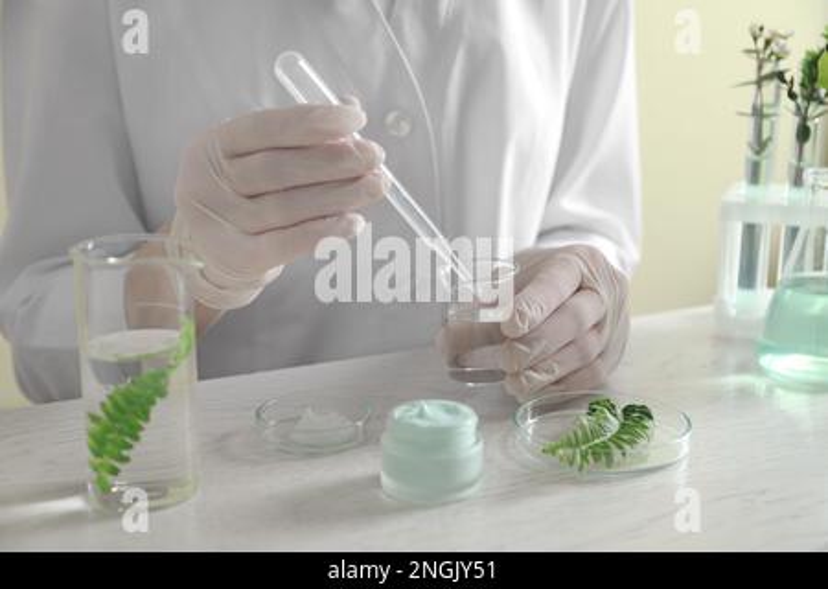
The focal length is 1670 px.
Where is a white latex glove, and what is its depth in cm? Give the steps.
Pixel: (271, 194)
Edge pixels: (192, 284), (365, 120)
Apparent span = sqrt((365 - 192)^2 + (284 - 120)^2) = 238 px
True span ≈ 12.5 cm
Distance = focal length * true span / apparent span = 1670 * 12.5 / 238 = 87.7 cm
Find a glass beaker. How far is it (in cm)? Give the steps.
Pixel: (137, 370)
Edge pixels: (129, 238), (151, 507)
Apparent span = sqrt((151 - 129)^2 + (507 - 238)^2) = 270 px
True span ≈ 12.6 cm
Distance = focal length * true span / apparent span = 1670 * 12.6 / 270 = 77.9 cm
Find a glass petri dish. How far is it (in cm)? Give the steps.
Pixel: (575, 405)
Edge pixels: (516, 424), (689, 440)
Apparent span = sqrt((689 - 516)^2 + (440 - 424)^2) = 174 px
True span ≈ 9.1 cm
Distance = focal length * true span / apparent span = 1670 * 9.1 / 174 = 87.3 cm
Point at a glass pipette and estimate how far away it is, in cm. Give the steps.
Pixel: (398, 194)
Edge pixels: (282, 54), (470, 280)
Apparent span = sqrt((470 - 282)^2 + (280 - 54)^2) = 294 px
True span ≈ 15.6 cm
Distance = focal length * true span / apparent span = 1670 * 15.6 / 294 = 88.6 cm
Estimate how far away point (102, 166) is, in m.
0.99
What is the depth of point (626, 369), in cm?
97.0
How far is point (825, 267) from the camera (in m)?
0.95
